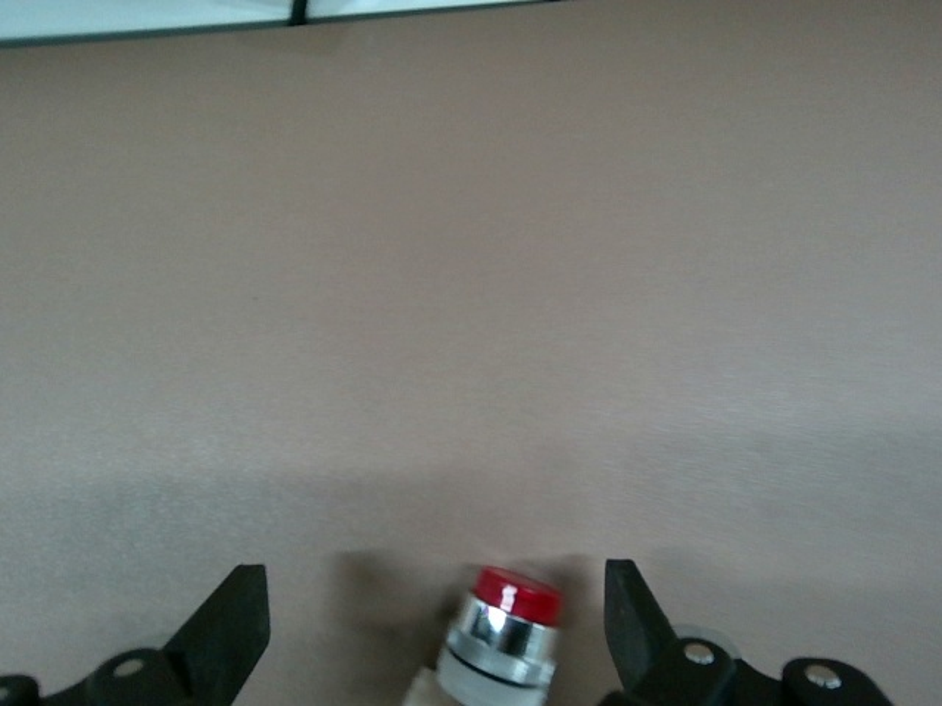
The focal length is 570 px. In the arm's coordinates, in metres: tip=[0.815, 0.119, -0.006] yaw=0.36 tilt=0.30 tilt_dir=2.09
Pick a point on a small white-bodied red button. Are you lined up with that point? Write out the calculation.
Small white-bodied red button: at (502, 639)
Going straight down, the gripper lands at: (440, 574)
Error right in the picture ≈ 0.018 m
Error up in the picture ≈ -0.012 m
Picture right, in the arm's axes = (cos(yaw), sin(yaw)) = (cos(0.36), sin(0.36)) = (0.936, 0.352)
Picture up, in the arm's axes = (-sin(yaw), cos(yaw)) = (-0.352, 0.936)
Move = error right × picture right + error up × picture up = 0.018 × (0.936, 0.352) + (-0.012) × (-0.352, 0.936) = (0.021, -0.005) m
Goal = tip + move = (0.815, 0.119) + (0.021, -0.005) = (0.836, 0.114) m
Length of the move = √(0.021² + (-0.005)²) = 0.022 m
Lined up (within 0.02 m)? 0.022 ≥ 0.02, so no
